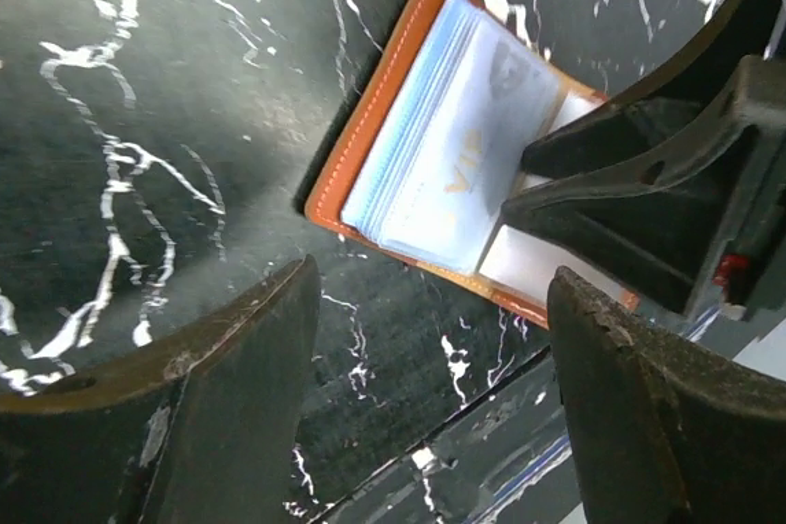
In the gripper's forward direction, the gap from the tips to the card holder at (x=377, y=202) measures 5.6 cm.
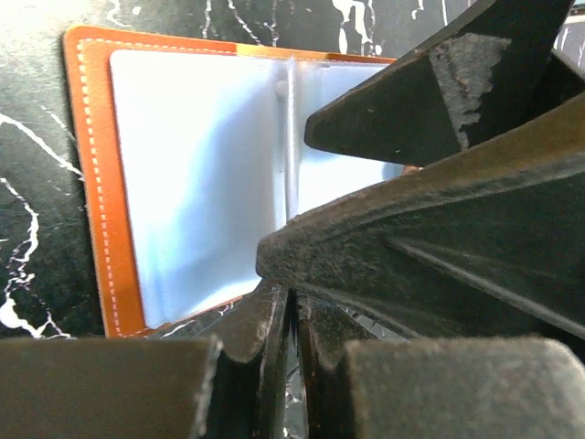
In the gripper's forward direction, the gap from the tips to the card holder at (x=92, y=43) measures 3.3 cm.
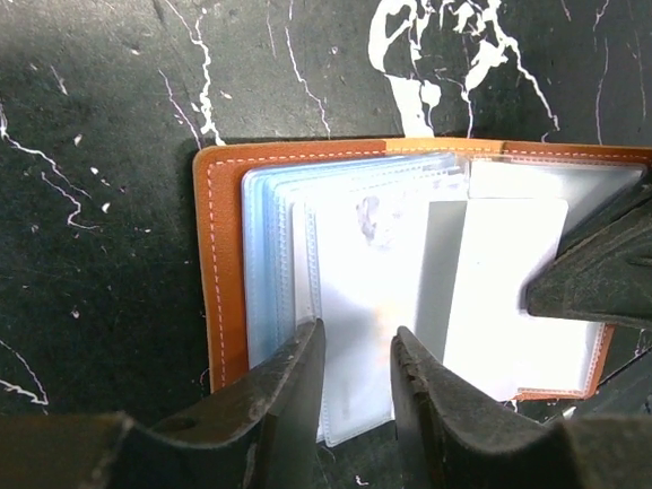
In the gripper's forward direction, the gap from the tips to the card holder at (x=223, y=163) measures 2.3 cm.
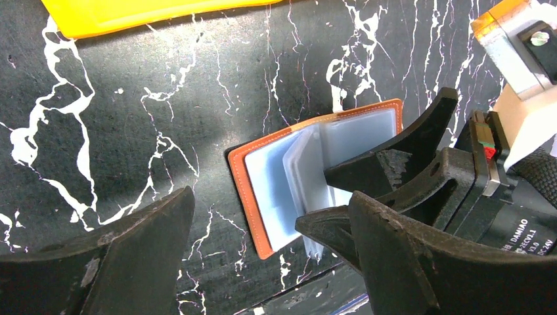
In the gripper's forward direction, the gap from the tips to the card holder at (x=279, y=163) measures 6.4 cm.
